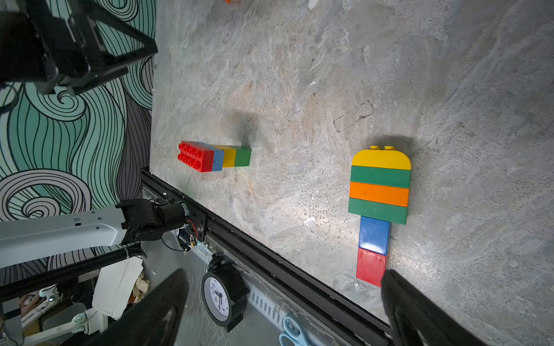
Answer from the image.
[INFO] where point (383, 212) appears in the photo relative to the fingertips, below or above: above
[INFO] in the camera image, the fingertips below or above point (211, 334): above
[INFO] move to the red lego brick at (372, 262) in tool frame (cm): 10.9 right; 11.1 down; 10.5 forward
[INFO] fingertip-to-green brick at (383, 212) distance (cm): 17.7
